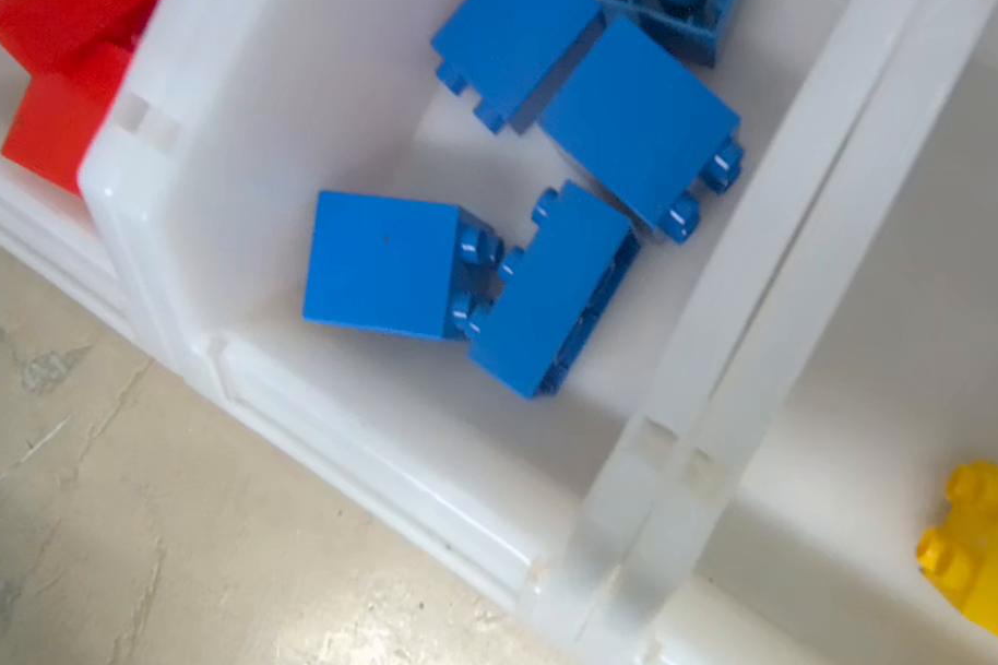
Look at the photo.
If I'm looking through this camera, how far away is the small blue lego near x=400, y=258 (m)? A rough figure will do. About 0.18 m
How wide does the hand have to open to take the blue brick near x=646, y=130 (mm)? About 32 mm
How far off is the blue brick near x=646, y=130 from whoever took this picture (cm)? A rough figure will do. About 18 cm
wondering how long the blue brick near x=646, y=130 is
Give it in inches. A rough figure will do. About 2 in
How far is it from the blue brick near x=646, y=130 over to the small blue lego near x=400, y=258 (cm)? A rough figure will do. About 7 cm
